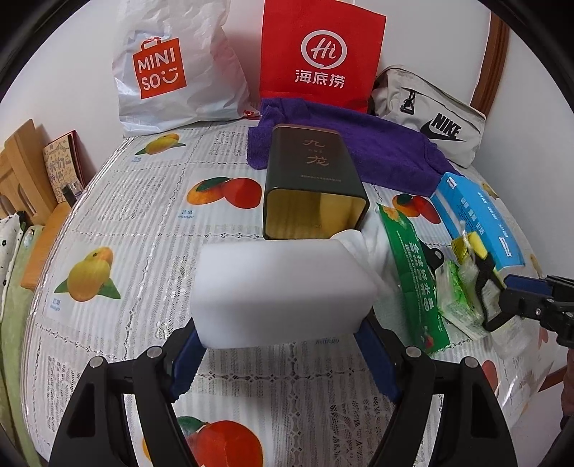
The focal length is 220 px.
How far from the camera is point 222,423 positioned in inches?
4.11

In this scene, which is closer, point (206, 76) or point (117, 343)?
point (117, 343)

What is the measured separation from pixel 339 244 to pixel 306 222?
6.5 cm

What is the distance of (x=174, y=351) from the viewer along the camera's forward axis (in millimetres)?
71

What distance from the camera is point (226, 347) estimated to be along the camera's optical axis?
0.291ft

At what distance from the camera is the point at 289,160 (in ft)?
0.551

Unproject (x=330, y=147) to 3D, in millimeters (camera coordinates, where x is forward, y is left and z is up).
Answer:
(190, -45, 97)

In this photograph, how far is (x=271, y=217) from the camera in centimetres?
17.2

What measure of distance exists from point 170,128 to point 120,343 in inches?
13.91

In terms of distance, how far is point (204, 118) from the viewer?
314 mm

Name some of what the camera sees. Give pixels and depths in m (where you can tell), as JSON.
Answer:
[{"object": "dark tin", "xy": [312, 180], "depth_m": 0.154}, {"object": "purple towel", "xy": [380, 151]}, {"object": "red bag", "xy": [321, 54]}, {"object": "table", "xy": [144, 216], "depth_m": 0.199}, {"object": "blue tissue pack", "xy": [477, 219]}]

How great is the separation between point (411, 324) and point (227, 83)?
0.405 meters

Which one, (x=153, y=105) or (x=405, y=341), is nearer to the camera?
(x=405, y=341)

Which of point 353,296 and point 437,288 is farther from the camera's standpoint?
point 437,288

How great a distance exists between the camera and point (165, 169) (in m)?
0.249

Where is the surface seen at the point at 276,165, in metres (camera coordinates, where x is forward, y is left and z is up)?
(0.164, 0.005, 0.066)

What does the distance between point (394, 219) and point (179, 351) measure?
0.169 meters

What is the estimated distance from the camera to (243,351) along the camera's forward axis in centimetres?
13.6
